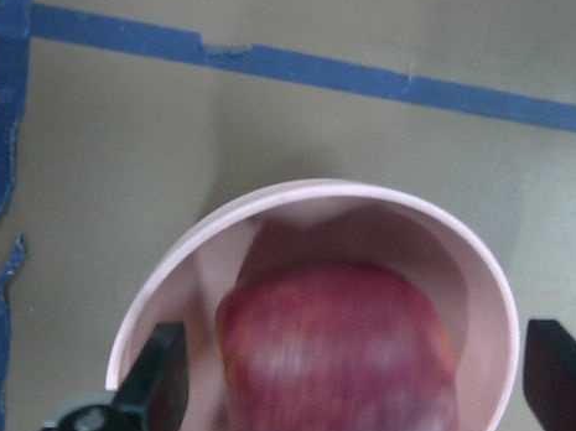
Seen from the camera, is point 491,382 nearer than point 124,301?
Yes

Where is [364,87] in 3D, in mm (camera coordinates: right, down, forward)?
(26, -44, 196)

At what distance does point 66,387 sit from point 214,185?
92mm

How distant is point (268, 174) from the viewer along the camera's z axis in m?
0.200

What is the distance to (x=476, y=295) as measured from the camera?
0.595 ft

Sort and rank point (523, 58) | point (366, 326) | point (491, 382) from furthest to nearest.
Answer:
1. point (523, 58)
2. point (491, 382)
3. point (366, 326)

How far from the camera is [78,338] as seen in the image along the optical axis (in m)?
0.209

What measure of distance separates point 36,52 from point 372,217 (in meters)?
0.116

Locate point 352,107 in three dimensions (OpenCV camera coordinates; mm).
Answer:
(22, -37, 198)

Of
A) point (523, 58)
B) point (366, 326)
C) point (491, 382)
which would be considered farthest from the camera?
point (523, 58)

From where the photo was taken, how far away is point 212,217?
0.198 meters

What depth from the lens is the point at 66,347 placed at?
209mm

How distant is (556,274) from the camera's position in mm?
235

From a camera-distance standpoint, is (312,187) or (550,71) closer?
(312,187)

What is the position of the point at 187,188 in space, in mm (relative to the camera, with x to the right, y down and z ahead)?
(-34, -9, 197)

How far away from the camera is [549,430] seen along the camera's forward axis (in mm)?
129

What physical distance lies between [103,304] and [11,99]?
7.4cm

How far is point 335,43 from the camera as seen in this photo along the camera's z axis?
0.189m

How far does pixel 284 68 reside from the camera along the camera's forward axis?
18.9cm

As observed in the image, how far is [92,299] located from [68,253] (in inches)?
0.73

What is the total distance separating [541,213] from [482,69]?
0.064m

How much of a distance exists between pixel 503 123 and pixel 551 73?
2.5 cm
